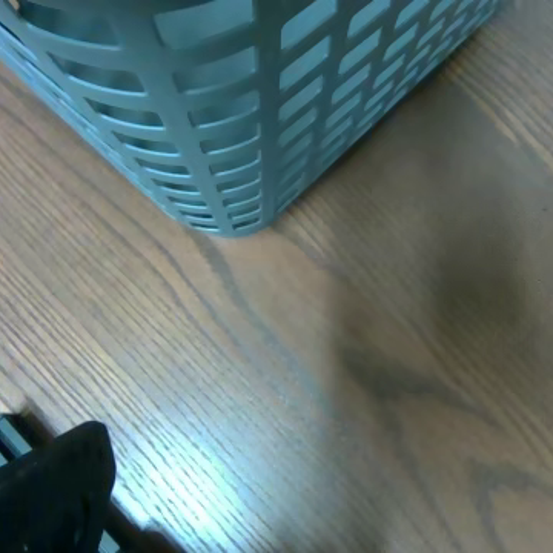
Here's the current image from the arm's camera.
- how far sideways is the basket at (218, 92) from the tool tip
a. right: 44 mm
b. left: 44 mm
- b
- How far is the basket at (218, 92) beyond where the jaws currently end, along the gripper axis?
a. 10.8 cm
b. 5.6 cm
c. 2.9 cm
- a
